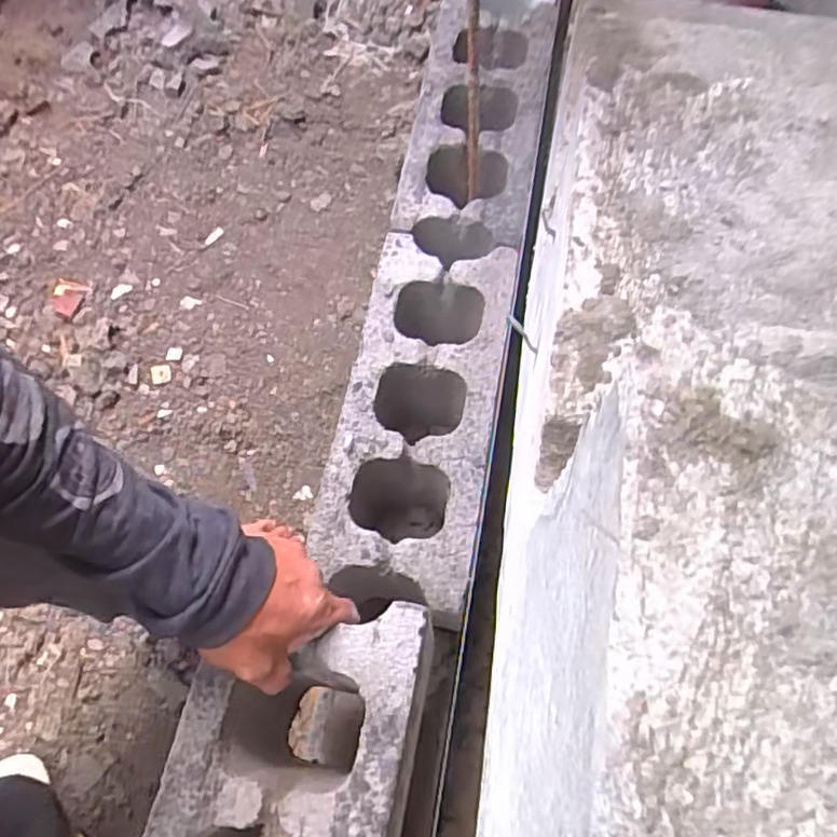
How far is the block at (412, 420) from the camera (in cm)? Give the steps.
Edge pixels: (449, 211), (372, 620)
Real size ≈ 46.3 cm
Apparent size = √((449 − 372)² + (620 − 211)²) = 416 px
Focal length ≈ 680 px
Distance = focal length × real size ÷ apparent size = 680 × 46.3 ÷ 416 = 75.7 cm
